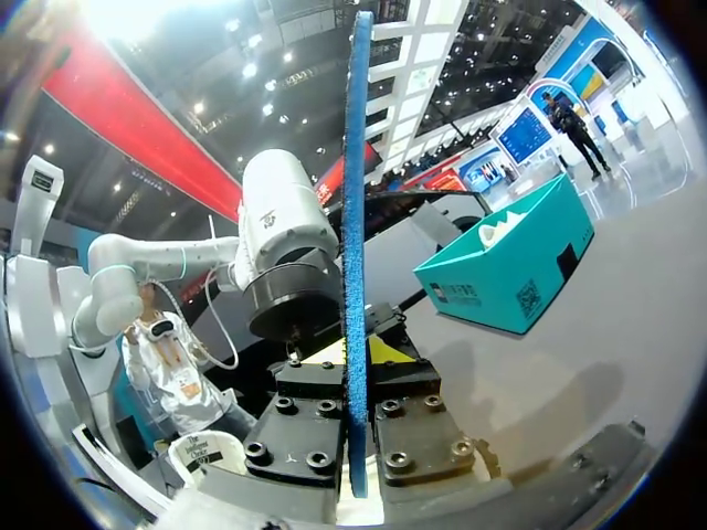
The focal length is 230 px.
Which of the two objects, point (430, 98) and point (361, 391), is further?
point (430, 98)

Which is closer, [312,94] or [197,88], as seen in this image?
[197,88]

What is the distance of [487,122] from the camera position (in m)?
6.681

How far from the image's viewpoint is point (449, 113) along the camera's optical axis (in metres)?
6.453

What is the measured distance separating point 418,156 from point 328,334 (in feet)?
26.175

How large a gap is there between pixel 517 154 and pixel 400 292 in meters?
5.774

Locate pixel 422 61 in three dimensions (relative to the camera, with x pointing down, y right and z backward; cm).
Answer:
(-515.6, 171.3, -451.3)

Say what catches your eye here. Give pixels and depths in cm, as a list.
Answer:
- insole [356,220]: 7.7 cm

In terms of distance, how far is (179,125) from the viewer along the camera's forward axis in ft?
11.332

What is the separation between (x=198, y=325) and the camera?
245.3 centimetres

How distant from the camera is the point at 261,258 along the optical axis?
0.732 ft

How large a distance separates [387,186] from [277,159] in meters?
7.116

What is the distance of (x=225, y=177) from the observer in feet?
17.160

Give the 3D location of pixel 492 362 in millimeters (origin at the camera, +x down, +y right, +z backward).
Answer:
(152, 187, -263)

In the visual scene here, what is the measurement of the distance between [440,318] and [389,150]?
23.652ft

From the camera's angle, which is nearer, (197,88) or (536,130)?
(197,88)

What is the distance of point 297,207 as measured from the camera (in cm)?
23.7

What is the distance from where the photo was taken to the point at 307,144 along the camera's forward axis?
585.9cm
